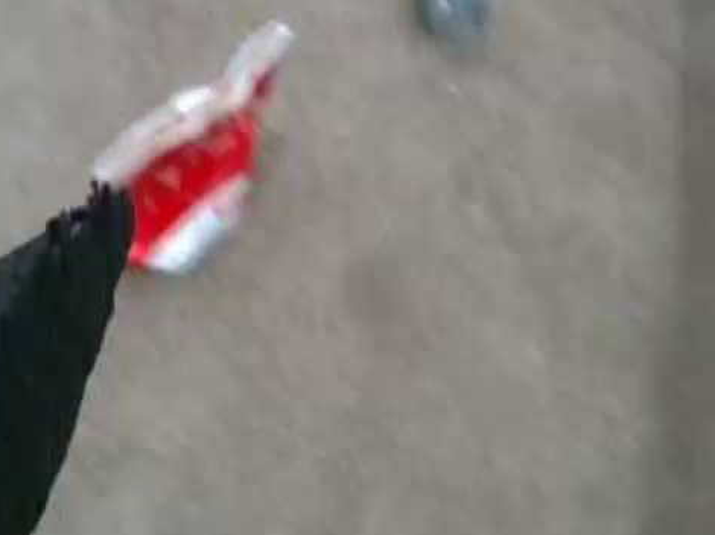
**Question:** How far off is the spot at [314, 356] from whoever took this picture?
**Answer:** 48.3 centimetres

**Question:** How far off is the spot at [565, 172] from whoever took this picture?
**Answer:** 63.3 centimetres

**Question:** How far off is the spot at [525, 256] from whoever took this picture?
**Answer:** 57.0 centimetres

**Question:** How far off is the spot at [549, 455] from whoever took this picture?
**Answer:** 48.2 centimetres

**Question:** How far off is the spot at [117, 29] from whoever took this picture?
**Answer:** 60.8 centimetres

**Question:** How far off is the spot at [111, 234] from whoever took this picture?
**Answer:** 11.9 centimetres

